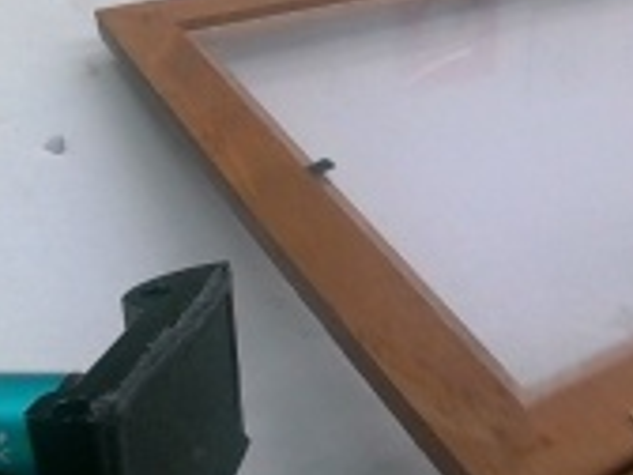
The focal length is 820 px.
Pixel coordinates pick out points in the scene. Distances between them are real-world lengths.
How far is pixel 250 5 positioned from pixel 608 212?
0.125 metres

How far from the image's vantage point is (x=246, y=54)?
25.0cm

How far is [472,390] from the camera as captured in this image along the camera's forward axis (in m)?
0.140

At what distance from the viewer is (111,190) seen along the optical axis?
0.225 meters

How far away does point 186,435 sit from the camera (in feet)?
0.275

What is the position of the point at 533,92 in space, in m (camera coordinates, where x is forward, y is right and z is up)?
(0.272, 0.073, 0.049)

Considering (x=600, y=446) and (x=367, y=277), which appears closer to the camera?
(x=600, y=446)

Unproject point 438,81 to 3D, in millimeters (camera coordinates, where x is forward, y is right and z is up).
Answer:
(271, 41, 51)

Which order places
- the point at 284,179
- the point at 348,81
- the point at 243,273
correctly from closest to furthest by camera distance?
1. the point at 284,179
2. the point at 243,273
3. the point at 348,81

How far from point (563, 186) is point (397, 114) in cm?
5.6

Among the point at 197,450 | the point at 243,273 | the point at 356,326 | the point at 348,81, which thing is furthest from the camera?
the point at 348,81

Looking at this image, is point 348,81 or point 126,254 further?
point 348,81

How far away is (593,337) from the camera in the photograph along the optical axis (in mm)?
204

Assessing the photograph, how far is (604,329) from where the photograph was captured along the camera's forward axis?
206 millimetres

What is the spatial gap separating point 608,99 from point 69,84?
6.74 inches

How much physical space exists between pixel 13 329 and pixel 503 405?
115 millimetres

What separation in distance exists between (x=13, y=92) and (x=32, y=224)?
0.169 ft

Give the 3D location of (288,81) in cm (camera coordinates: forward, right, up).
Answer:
(26.3, -0.8, 4.8)

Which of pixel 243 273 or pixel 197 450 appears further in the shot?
pixel 243 273

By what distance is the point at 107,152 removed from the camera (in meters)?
0.234

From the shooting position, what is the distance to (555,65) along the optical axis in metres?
0.283

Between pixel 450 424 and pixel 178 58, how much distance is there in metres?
0.137

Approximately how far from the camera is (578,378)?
5.55 inches
